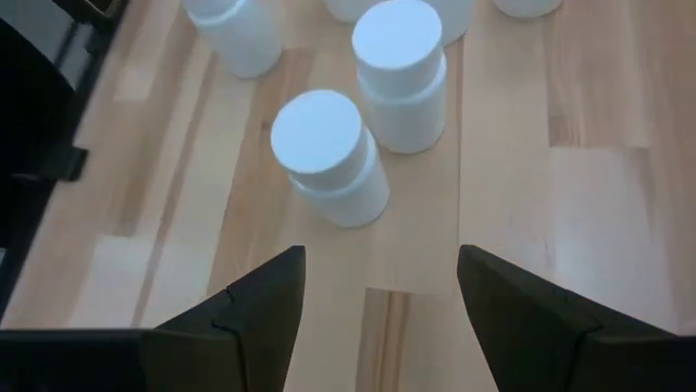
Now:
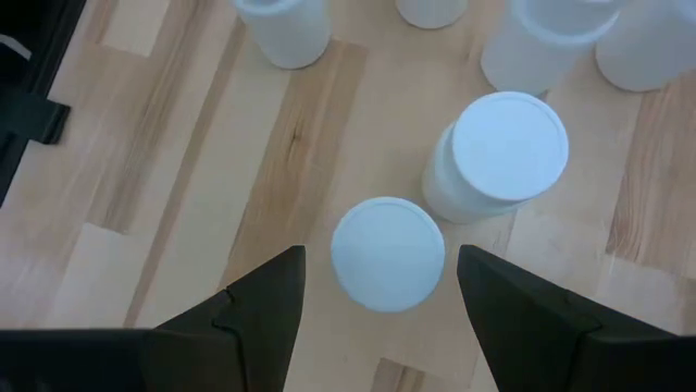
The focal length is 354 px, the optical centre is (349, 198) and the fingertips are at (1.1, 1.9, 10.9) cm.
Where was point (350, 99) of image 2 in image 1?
[305, 88]
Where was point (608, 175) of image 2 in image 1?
[533, 85]
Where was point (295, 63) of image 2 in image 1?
[254, 71]
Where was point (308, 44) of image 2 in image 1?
[260, 52]
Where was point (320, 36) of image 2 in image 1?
[271, 45]
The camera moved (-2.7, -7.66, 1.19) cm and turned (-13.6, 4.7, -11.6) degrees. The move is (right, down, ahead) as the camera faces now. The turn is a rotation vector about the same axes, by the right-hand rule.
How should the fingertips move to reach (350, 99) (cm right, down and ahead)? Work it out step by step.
In image 1: (305, 88)
Lens distortion: small
Corrected for the turn = (305, 88) rotated by (13.6, -4.7, 11.6) degrees = (304, -26)
Shift in y = -26 − 99 = -125 px
Pixels from centre = -26 − 198 = -224 px
Depth = (focal length × move down − pixels from centre × move ahead) / shift = (354 × (-7.66) − (-224) × 1.19) / (-125) = (-2711.64 − (-266.56)) / (-125) = -2445.08 / (-125) = 19.6 cm
Right of the camera = (x − centre x) × depth / focal length = (350 − 349) × 19.6 / 354 = 0.1 cm
Down from the camera = (y − centre y) × depth / focal length = (99 − 198) × 19.6 / 354 = -5.5 cm
Offset = (right, down, depth) − fingertips = (0.1, -5.5, 19.6) − (1.1, 1.9, 10.9) = (-1.0, -7.4, 8.7) cm
Is that point where the fingertips would close? no
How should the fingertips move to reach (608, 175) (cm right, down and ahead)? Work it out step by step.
In image 1: (533, 85)
Lens distortion: small
Corrected for the turn = (533, 85) rotated by (13.6, -4.7, 11.6) degrees = (542, 32)
Shift in y = 32 − 175 = -143 px
Pixels from centre = 32 − 198 = -166 px
Depth = (focal length × move down − pixels from centre × move ahead) / shift = (354 × (-7.66) − (-166) × 1.19) / (-143) = (-2711.64 − (-197.54)) / (-143) = -2514.1 / (-143) = 17.6 cm
Right of the camera = (x − centre x) × depth / focal length = (608 − 349) × 17.6 / 354 = 12.9 cm
Down from the camera = (y − centre y) × depth / focal length = (175 − 198) × 17.6 / 354 = -1.1 cm
Offset = (right, down, depth) − fingertips = (12.9, -1.1, 17.6) − (1.1, 1.9, 10.9) = (11.8, -3.0, 6.7) cm
Is that point where the fingertips would close? no
